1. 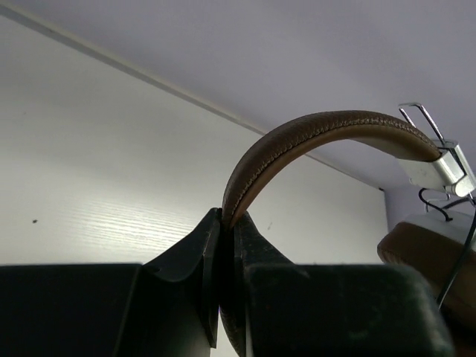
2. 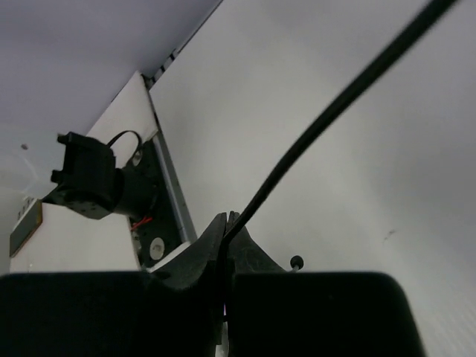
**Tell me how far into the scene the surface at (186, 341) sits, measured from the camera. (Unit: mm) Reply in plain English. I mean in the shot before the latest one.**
The surface at (186, 341) has a depth from the camera of 64 millimetres.

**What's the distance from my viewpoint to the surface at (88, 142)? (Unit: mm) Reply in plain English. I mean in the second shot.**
The camera is separated from the surface at (88, 142) by 338 millimetres.

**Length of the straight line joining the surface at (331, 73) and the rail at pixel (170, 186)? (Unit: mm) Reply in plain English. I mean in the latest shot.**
Measured point to point, the surface at (331, 73) and the rail at pixel (170, 186) are 255 millimetres apart.

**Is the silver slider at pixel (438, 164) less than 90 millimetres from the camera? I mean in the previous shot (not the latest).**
no

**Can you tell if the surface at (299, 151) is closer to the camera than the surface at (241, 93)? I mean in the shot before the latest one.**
yes

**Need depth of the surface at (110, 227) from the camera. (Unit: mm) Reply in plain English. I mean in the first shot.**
The camera sees the surface at (110, 227) at a depth of 388 millimetres.

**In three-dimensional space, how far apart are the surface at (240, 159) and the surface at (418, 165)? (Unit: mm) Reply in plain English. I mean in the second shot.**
Straight-line distance, the surface at (240, 159) to the surface at (418, 165): 186 millimetres.

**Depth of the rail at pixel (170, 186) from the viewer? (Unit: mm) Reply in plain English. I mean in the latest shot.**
The z-distance from the camera to the rail at pixel (170, 186) is 418 millimetres.

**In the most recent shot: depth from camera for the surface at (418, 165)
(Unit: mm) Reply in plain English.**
The surface at (418, 165) sits 229 millimetres from the camera.

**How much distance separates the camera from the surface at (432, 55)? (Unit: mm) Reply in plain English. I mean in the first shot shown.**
The surface at (432, 55) appears at a camera distance of 411 millimetres.

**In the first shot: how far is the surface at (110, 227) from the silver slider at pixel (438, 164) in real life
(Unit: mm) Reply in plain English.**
The direct distance between the silver slider at pixel (438, 164) and the surface at (110, 227) works out to 373 millimetres.

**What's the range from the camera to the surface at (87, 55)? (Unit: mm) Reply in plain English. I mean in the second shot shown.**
The z-distance from the camera to the surface at (87, 55) is 534 millimetres.

